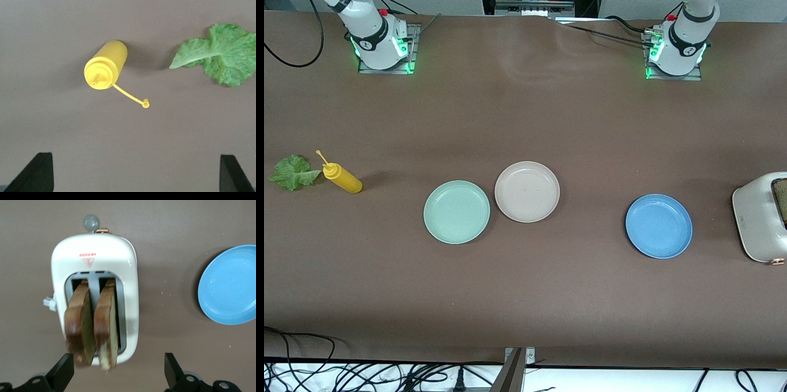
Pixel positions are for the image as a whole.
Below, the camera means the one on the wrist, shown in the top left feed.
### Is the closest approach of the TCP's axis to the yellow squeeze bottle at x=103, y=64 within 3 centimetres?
nope

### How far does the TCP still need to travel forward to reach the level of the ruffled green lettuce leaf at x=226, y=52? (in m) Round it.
Moving straight along its axis, the tool tip reaches the level of the ruffled green lettuce leaf at x=226, y=52 after 0.35 metres.

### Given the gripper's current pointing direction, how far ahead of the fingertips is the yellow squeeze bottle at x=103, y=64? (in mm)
Only counting the approach direction, the yellow squeeze bottle at x=103, y=64 is forward of the fingertip plane by 225 millimetres.

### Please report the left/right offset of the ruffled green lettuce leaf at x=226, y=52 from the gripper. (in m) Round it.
The lateral offset of the ruffled green lettuce leaf at x=226, y=52 from the gripper fingertips is 0.14 metres to the right.

